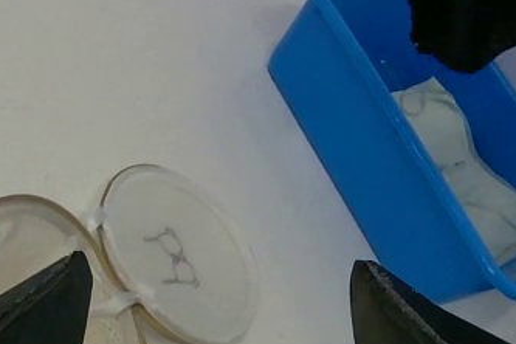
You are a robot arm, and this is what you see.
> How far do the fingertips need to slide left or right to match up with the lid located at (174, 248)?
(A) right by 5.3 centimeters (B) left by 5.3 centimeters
B
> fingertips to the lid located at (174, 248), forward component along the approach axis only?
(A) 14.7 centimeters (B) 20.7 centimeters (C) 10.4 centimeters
B
